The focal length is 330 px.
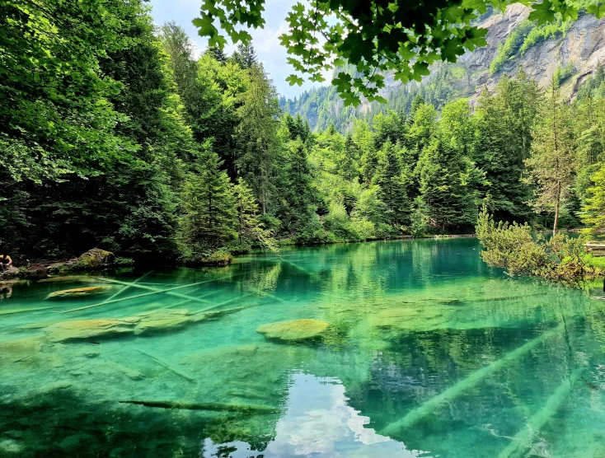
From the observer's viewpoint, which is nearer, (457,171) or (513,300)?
(513,300)

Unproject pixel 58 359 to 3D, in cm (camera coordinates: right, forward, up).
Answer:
(-471, 641, -252)

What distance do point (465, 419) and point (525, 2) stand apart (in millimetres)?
4481

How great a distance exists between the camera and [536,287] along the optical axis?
1230 centimetres

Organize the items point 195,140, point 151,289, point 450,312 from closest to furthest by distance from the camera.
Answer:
point 450,312
point 151,289
point 195,140

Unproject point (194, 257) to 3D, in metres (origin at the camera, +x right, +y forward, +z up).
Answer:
(-6.58, 20.20, -1.73)

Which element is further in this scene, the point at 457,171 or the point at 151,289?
the point at 457,171

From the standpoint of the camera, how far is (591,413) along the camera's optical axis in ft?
14.2

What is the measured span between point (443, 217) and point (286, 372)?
42.2 meters

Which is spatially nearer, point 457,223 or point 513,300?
point 513,300

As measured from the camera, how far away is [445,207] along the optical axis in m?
43.0

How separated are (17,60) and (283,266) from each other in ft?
51.8

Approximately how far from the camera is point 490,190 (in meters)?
45.3

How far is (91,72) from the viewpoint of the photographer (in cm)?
676

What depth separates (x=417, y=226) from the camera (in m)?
42.2

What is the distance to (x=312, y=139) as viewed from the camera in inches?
2085

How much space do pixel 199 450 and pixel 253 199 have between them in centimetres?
2062

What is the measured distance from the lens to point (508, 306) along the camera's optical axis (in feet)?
31.9

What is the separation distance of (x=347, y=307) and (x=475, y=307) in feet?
12.1

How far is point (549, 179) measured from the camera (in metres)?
27.1

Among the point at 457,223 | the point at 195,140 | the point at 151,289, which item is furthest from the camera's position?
the point at 457,223

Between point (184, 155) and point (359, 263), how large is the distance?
62.3ft

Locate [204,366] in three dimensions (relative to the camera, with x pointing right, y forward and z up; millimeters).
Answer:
(-1787, 6090, -2511)
